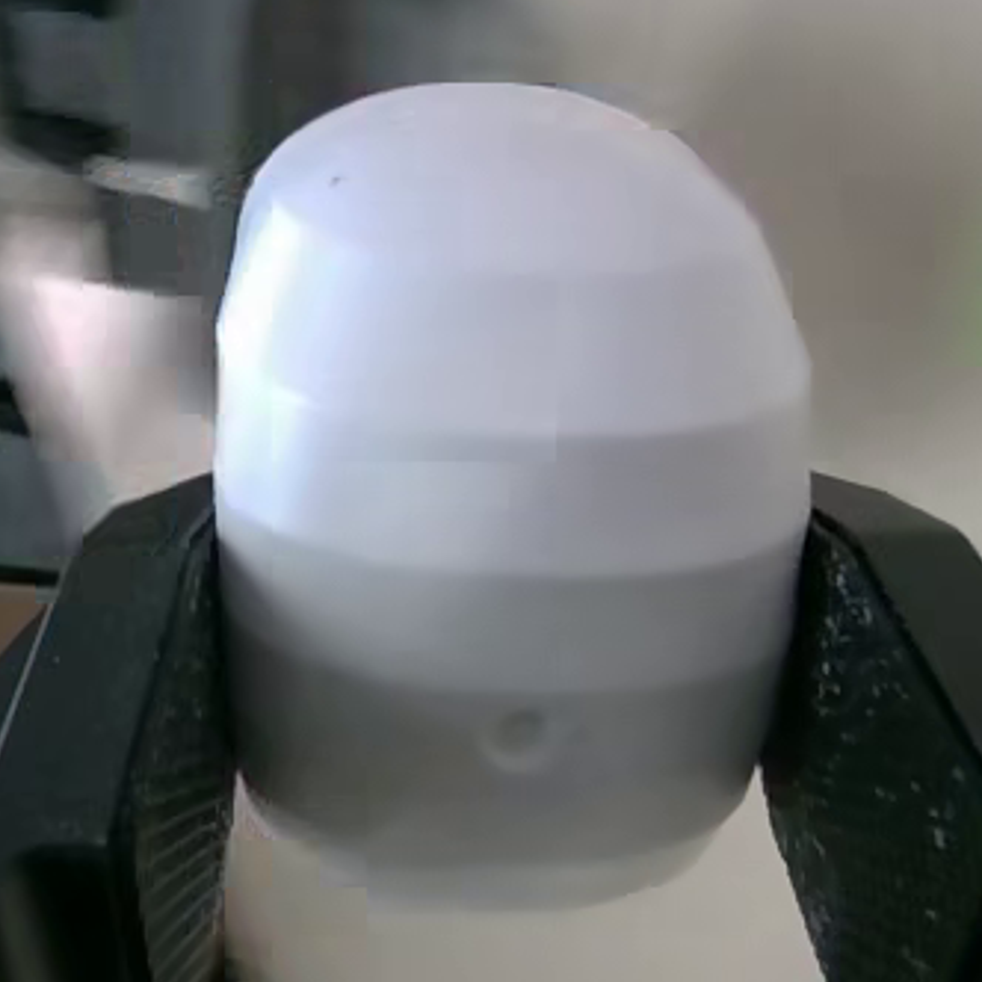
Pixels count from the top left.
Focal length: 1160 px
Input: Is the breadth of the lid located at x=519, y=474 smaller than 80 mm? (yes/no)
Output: yes
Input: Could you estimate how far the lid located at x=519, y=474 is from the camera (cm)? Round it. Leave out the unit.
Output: 7
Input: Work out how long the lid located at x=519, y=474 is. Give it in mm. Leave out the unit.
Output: 61
